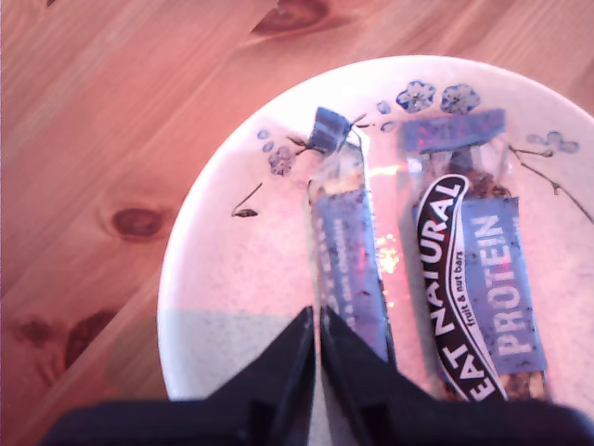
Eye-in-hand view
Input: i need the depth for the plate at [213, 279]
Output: approx. 17.4 cm
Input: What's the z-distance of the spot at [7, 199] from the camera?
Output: approx. 20.7 cm
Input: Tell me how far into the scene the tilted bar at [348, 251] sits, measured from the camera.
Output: approx. 14.4 cm
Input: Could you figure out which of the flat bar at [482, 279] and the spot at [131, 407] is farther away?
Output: the flat bar at [482, 279]
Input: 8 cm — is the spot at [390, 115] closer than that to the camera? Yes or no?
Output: no
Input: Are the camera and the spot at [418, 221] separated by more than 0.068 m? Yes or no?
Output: yes
